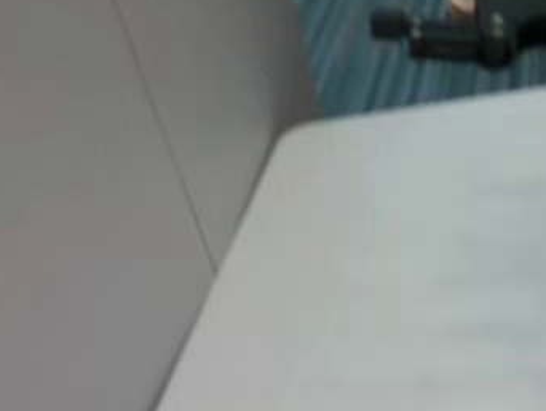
Query: how far pixel x=505, y=335 from pixel x=245, y=58
Use centimeters.
Result: 35.5 centimetres.
Query: how far pixel x=2, y=351 from pixel x=391, y=264
Use centimeters.
Result: 28.8 centimetres.
Query: how far pixel x=352, y=202 from pixel x=107, y=40
Use centimeters.
Result: 23.9 centimetres.
Query: Quick one: pixel x=391, y=264 or pixel x=2, y=351, which is farther out from the camera?
Result: Pixel x=391, y=264.
